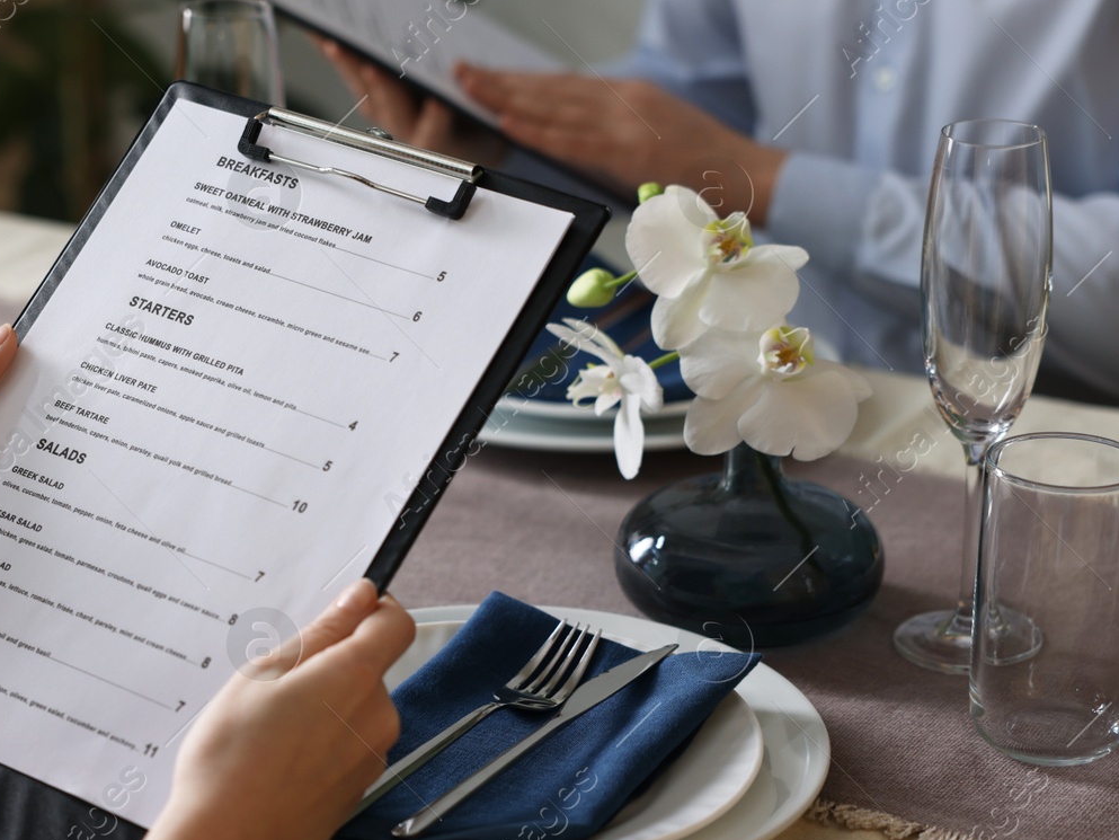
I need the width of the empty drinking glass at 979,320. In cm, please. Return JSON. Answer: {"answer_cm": 4.8}
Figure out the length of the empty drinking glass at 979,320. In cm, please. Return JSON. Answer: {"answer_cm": 22.1}
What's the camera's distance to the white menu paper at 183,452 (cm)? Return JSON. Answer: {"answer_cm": 87.2}
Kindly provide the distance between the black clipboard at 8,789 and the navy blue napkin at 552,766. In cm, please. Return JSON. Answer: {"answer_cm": 20.0}
